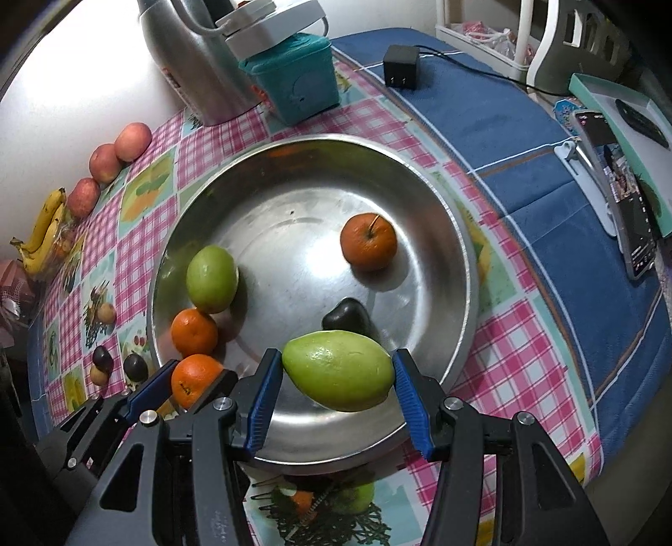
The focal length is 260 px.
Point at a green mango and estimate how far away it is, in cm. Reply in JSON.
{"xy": [340, 370], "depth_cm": 10.4}
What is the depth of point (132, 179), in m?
0.280
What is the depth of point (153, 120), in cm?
30.4
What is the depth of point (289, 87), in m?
0.179
